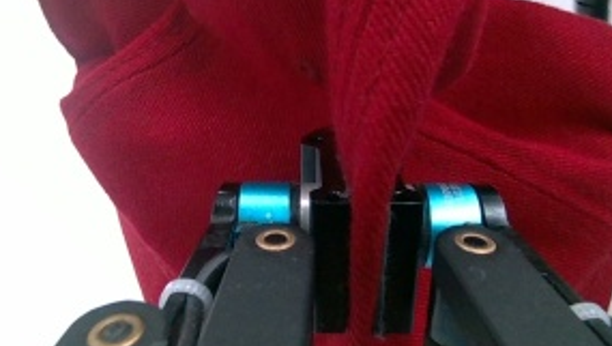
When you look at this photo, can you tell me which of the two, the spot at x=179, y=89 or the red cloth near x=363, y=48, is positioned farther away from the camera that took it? That's the spot at x=179, y=89.
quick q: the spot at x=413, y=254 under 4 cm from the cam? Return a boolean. False
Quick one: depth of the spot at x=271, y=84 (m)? That's 0.125 m.
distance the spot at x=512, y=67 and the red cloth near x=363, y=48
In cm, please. Approximately 6.8 cm.
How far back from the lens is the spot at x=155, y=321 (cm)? Depth: 6.0 cm.
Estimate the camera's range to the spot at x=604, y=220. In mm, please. About 110 mm.
